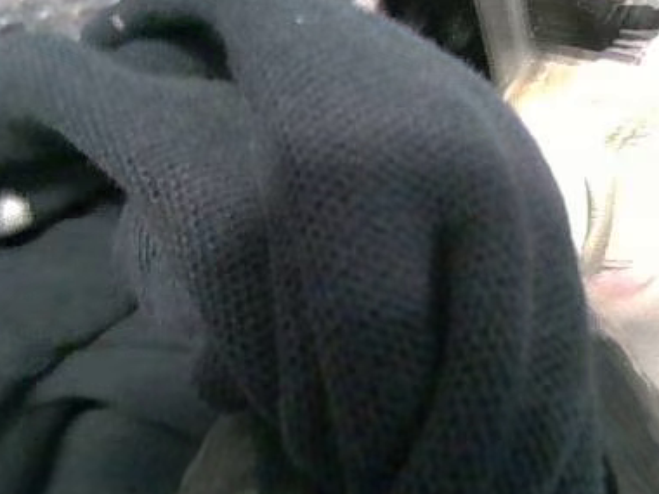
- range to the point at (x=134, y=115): 67 mm
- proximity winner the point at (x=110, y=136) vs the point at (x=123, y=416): The point at (x=110, y=136)
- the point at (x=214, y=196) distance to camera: 61 mm
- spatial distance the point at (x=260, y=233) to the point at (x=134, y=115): 18 mm
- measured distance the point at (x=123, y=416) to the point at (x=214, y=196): 59 mm
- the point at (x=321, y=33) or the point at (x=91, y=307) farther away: The point at (x=91, y=307)
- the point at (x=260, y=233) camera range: 60 mm
